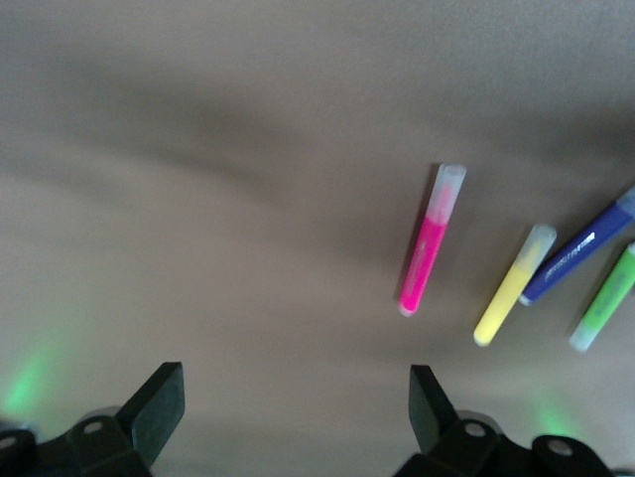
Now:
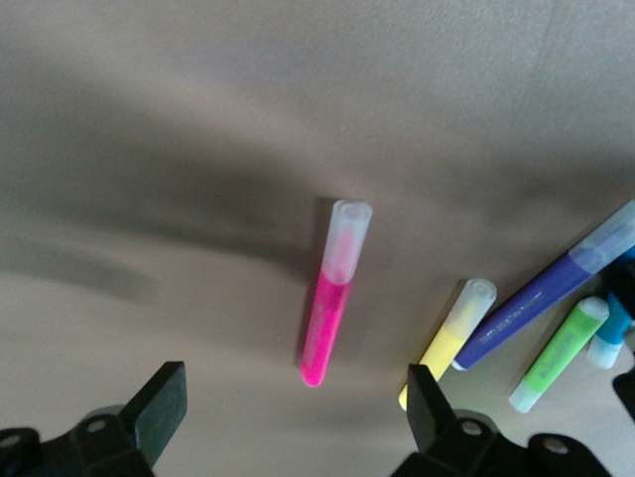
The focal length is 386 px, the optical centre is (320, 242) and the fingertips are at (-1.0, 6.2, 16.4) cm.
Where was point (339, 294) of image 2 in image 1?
[438, 233]
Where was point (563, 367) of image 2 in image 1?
[615, 305]
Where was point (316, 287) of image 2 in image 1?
[421, 228]
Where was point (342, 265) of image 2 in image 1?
[442, 209]
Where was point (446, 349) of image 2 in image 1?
[516, 283]
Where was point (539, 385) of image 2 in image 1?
[596, 321]
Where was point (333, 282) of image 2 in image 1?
[434, 223]
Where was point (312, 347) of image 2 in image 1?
[412, 278]
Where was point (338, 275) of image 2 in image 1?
[439, 217]
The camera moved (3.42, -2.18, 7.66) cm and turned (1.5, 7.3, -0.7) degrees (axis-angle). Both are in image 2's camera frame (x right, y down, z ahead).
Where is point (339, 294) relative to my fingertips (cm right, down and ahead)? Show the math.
Same point in image 1: (438, 233)
Lens distortion: small
Without the rotation = (438, 233) rotated by (-1.5, -7.3, 0.7) degrees = (386, 244)
Shift in y = 244 − 294 = -50 px
Pixels from centre = 244 − 242 = 2 px
Depth = (focal length × move down − pixels from centre × move ahead) ÷ shift = (386 × (-2.18) − 2 × 7.66) ÷ (-50) = (-841.48 − 15.32) ÷ (-50) = -856.8 ÷ (-50) = 17.1 cm
Right of the camera = (x − centre x) × depth ÷ focal length = (339 − 320) × 17.1 ÷ 386 = 0.8 cm
Down from the camera = (y − centre y) × depth ÷ focal length = (294 − 242) × 17.1 ÷ 386 = 2.3 cm
Offset = (right, down, depth) − fingertips = (0.8, 2.3, 17.1) − (-1.0, 6.2, 16.4) = (1.8, -3.9, 0.7) cm
Between the fingers? no
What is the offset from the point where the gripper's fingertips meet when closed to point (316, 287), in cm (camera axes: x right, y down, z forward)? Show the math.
Same point in image 1: (421, 228)
Lens distortion: small
Without the rotation = (421, 228) rotated by (-1.5, -7.3, 0.7) degrees = (370, 239)
Shift in x = 370 − 316 = 54 px
Pixels from centre = 370 − 320 = 50 px
Depth = (focal length × move right − pixels from centre × move ahead) ÷ shift = (386 × 3.42 − 50 × 7.66) ÷ 54 = (1320.12 − 383) ÷ 54 = 937.12 ÷ 54 = 17.4 cm
Right of the camera = (x − centre x) × depth ÷ focal length = (316 − 320) × 17.4 ÷ 386 = -0.2 cm
Down from the camera = (y − centre y) × depth ÷ focal length = (287 − 242) × 17.4 ÷ 386 = 2.0 cm
Offset = (right, down, depth) − fingertips = (-0.2, 2.0, 17.4) − (-1.0, 6.2, 16.4) = (0.8, -4.2, 1.0) cm
Between the fingers? no
